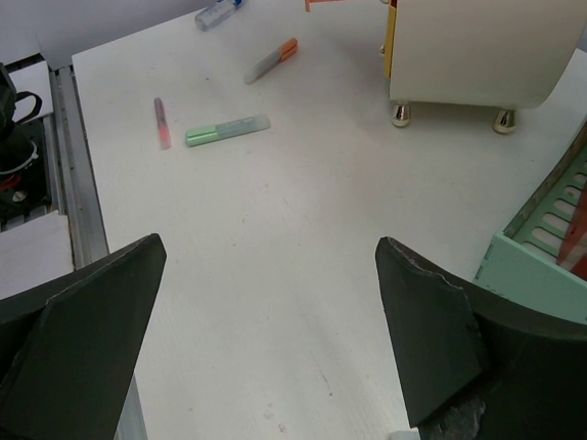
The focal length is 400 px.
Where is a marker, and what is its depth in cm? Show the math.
Location: (287, 50)
Endpoints: (244, 80), (297, 43)
Span in pixels = √((297 − 244)² + (80 − 43)²) = 65 px
Real span ≈ 11.0 cm
Distance = focal length × real span / span in pixels = 400 × 11.0 / 65 = 67.7 cm
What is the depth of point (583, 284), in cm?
27.8
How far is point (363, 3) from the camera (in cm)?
74.3
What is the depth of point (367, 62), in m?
0.625
